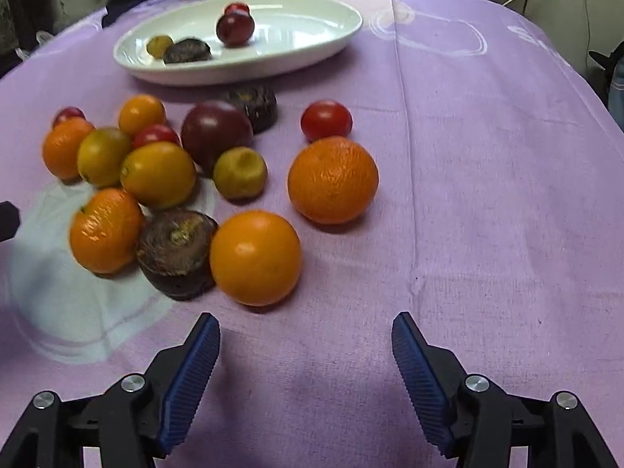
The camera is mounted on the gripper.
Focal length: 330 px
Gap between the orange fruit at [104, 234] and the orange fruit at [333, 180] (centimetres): 7.1
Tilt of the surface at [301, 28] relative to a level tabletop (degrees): 4
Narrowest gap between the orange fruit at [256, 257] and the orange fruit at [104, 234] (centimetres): 4.4
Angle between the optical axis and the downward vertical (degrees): 36
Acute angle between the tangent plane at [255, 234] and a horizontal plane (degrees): 7
